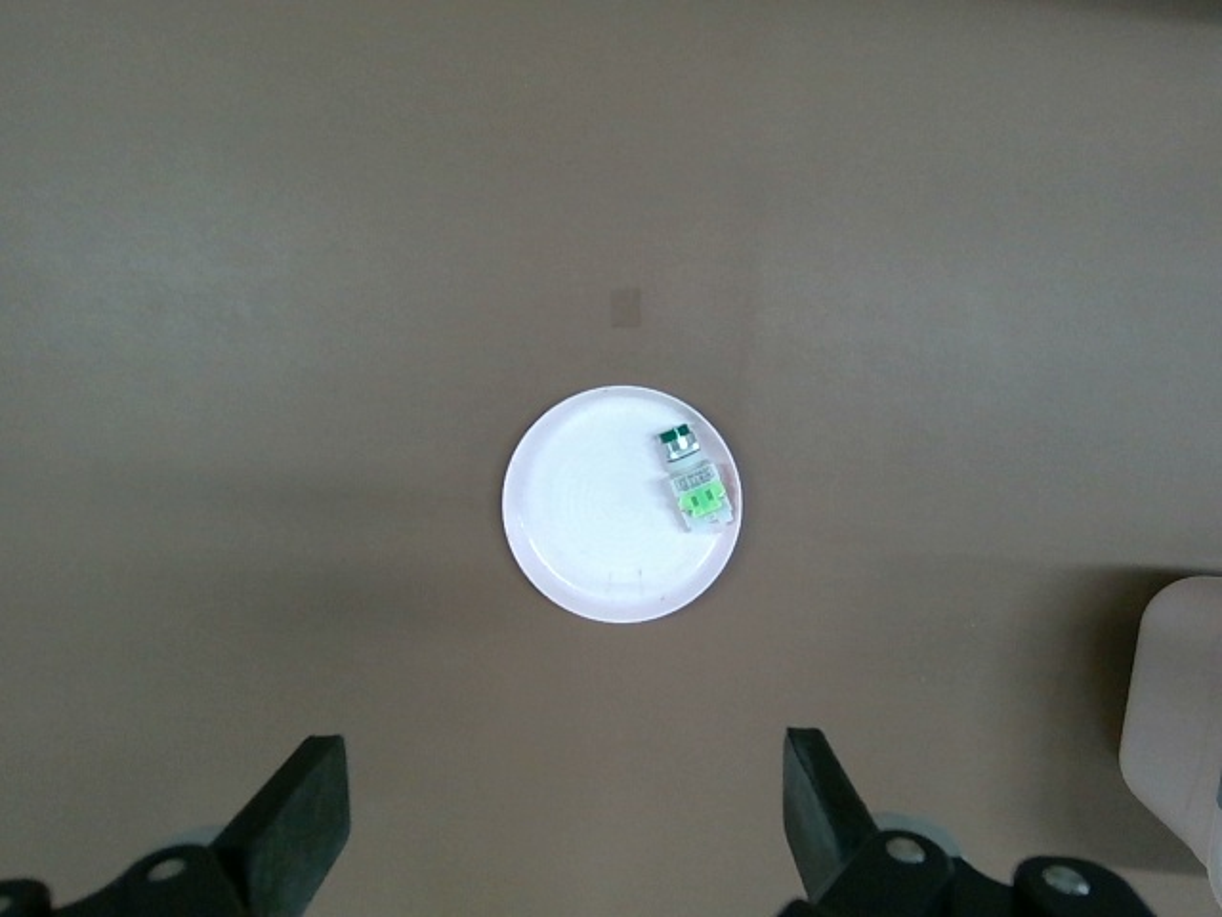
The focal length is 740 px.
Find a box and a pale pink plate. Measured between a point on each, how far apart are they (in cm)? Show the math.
Box: at (1175, 707), depth ≈ 53.4 cm
Pale pink plate: at (594, 516), depth ≈ 58.4 cm
Gap across the image ≈ 44.5 cm
Depth gap = 58.4 − 53.4 = 5.0 cm
Straight-line distance = √(gap across the image² + depth gap²) = √(44.5² + 5.0²) = 44.8 cm
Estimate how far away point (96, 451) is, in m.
0.583
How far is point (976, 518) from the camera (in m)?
0.587
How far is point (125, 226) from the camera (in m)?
0.566
